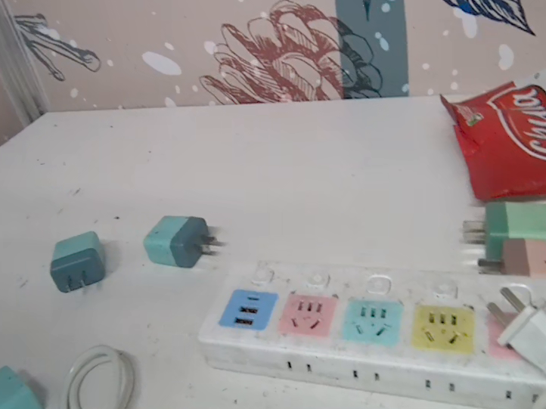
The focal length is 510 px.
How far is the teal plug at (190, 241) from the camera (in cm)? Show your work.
True span ≈ 6.6 cm
Endpoints: (144, 241), (217, 241)
Apparent span = 217 - 144 = 73 px
Distance from the camera = focal length · true span / apparent span = 510 · 6.6 / 73 = 46.1 cm
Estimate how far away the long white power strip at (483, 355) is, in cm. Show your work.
True span ≈ 8.0 cm
Endpoints: (477, 406), (495, 275)
Apparent span = √((495 - 477)² + (406 - 275)²) = 132 px
Distance from the camera = focal length · true span / apparent span = 510 · 8.0 / 132 = 30.9 cm
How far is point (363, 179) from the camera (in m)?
0.503
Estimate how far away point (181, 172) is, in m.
0.592
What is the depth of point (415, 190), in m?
0.470
